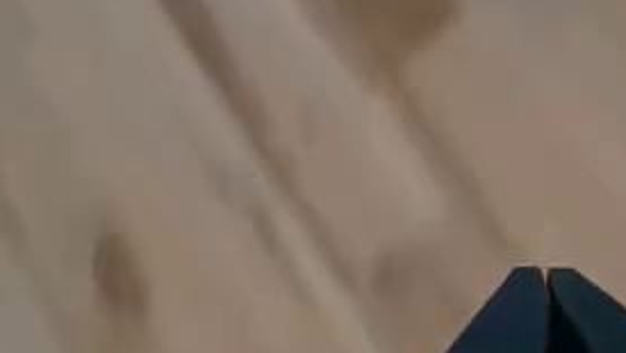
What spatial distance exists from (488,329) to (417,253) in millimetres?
149

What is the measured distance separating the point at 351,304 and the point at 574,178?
8.0cm

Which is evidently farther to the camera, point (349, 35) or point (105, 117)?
point (105, 117)

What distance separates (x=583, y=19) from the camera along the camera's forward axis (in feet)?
0.717

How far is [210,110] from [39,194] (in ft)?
0.248

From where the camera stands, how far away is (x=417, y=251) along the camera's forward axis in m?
0.228

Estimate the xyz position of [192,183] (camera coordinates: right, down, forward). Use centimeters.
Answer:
(-4.0, 0.2, 27.3)

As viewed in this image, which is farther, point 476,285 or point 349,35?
point 349,35

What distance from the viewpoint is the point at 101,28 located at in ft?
1.014

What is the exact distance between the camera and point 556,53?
0.723 feet

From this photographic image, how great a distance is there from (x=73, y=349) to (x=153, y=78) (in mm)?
99

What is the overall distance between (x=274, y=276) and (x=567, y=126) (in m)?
0.106

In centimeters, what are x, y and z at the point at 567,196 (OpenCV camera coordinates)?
(7.5, 0.6, 20.9)

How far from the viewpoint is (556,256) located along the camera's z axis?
0.679 ft

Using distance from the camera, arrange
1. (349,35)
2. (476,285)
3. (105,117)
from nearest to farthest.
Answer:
(476,285) → (349,35) → (105,117)

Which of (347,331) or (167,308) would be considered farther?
(167,308)

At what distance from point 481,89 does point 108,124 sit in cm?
14.3

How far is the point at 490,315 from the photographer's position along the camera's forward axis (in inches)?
3.29

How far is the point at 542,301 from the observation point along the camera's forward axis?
0.086 m

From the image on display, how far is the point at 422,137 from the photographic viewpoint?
236mm

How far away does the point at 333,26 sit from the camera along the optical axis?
0.260 meters

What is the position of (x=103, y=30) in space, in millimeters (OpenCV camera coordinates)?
(-77, -56, 308)

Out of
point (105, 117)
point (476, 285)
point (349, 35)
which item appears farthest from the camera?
point (105, 117)
